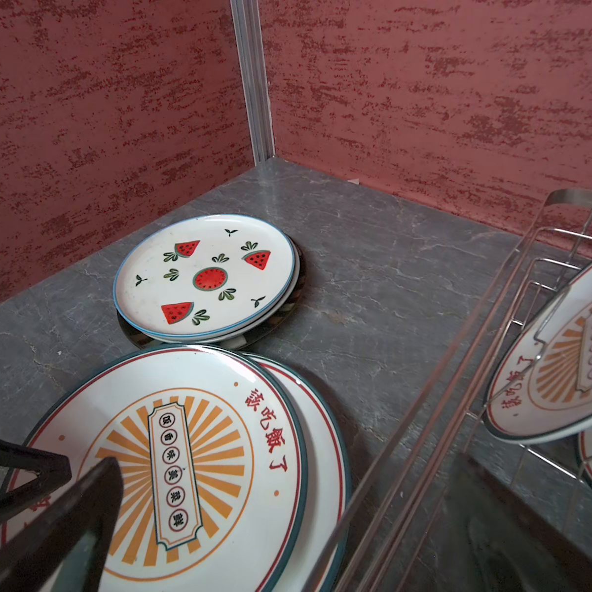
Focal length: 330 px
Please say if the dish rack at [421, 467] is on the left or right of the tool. Right
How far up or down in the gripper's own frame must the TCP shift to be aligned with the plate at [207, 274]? 7.6 cm down
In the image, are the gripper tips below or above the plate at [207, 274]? Below
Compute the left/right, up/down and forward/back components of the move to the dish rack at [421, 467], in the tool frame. 11.0 cm right, 14.0 cm down, 10.6 cm forward
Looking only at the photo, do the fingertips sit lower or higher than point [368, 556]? Higher
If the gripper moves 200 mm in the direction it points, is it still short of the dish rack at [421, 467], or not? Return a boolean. False
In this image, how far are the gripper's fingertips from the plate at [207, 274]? 31.7 cm
